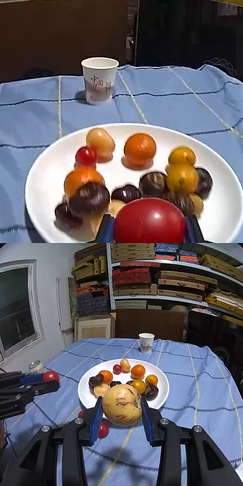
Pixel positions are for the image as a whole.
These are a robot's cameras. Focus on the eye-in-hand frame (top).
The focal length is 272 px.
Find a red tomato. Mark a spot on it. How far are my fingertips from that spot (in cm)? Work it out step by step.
Where the fingertips would meet: pixel (147, 226), depth ≈ 13.1 cm
Red tomato: pixel (150, 229), depth ≈ 10.6 cm
Ahead = object depth − fingertip depth = 10.6 − 13.1 = -2.5 cm
Right of the fingertips ≈ 0.1 cm
Down from the fingertips ≈ -0.6 cm
Total distance = √(ahead² + right² + down²) = √((-2.5)² + 0.1² + (-0.6)²) = 2.6 cm
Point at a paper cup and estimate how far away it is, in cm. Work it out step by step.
Pixel: (99, 80)
Edge pixels: (83, 82), (114, 78)
Size in the image = √((114 − 83)² + (82 − 78)²) = 31 px
Physical size ≈ 6.0 cm
Depth = focal length × physical size / size in the image = 272 × 6.0 / 31 = 52.6 cm
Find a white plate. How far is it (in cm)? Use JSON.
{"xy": [46, 174], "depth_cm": 32.1}
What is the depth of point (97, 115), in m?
0.50
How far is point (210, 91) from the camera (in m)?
0.66
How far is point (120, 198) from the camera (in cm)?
29.1
